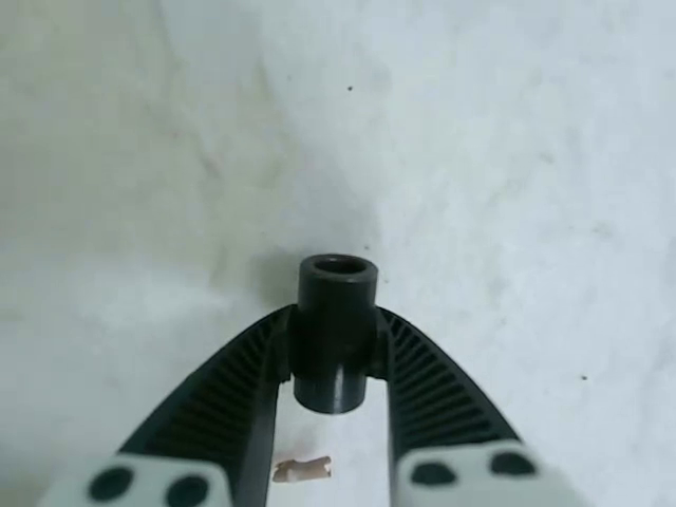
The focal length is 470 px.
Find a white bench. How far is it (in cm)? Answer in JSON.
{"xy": [507, 158], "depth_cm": 12.0}
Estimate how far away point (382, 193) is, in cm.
12.2
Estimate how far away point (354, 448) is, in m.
0.151
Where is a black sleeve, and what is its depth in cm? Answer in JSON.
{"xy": [336, 286], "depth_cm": 10.7}
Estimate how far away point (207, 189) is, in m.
0.122
